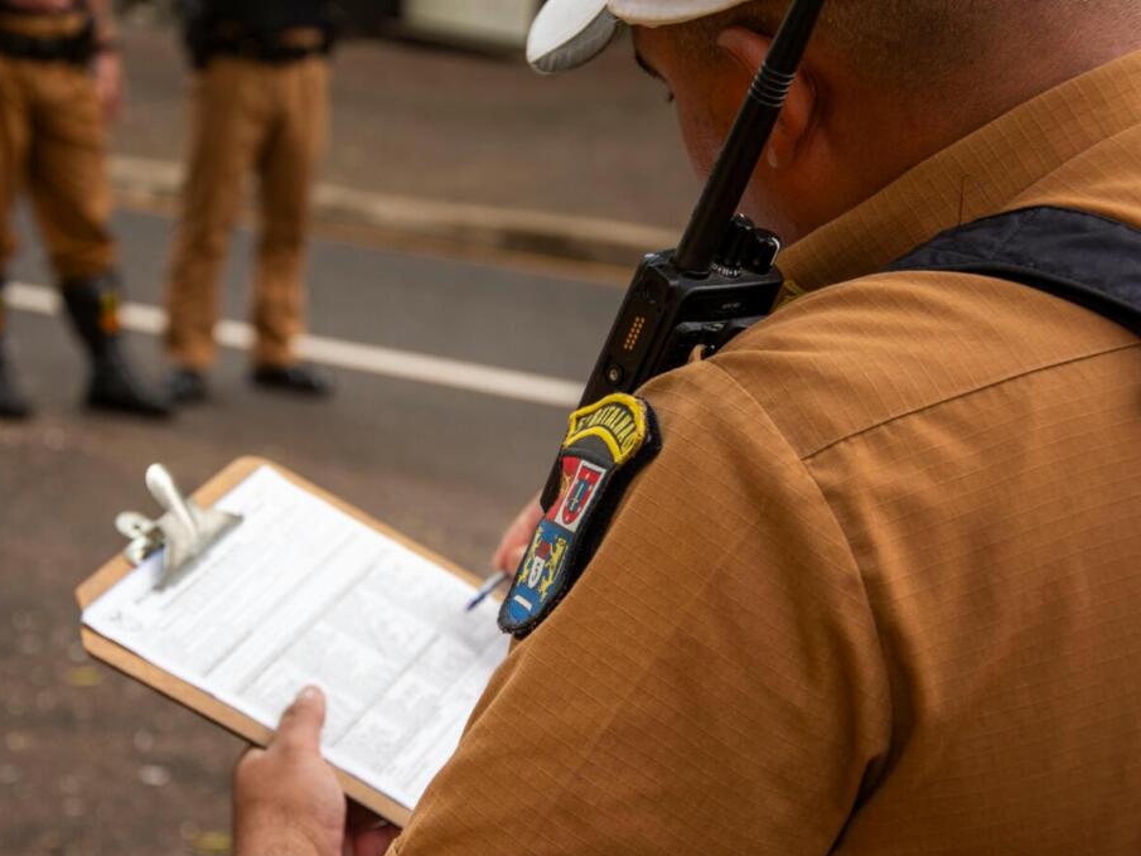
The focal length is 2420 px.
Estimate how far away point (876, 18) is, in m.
1.28
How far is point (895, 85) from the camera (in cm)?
129.6
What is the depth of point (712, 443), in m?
1.24
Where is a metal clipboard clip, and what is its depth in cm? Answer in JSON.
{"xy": [172, 526], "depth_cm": 157.8}
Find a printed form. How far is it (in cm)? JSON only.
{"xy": [319, 630], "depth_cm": 159.6}
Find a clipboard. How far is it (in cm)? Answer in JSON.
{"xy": [203, 697], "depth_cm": 153.5}
